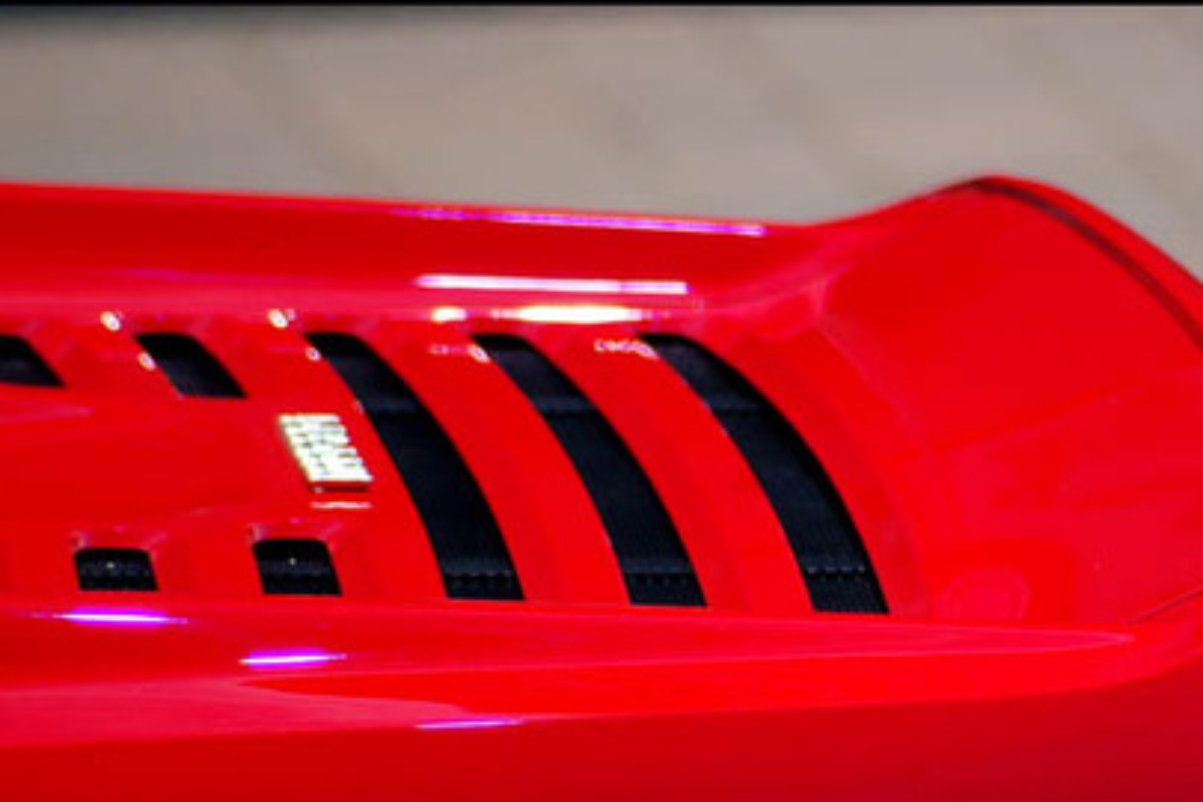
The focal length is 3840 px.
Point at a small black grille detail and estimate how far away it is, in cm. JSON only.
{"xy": [785, 479], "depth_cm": 201.3}
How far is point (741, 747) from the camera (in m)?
1.685
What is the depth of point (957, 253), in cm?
218.0
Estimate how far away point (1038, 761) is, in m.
1.703
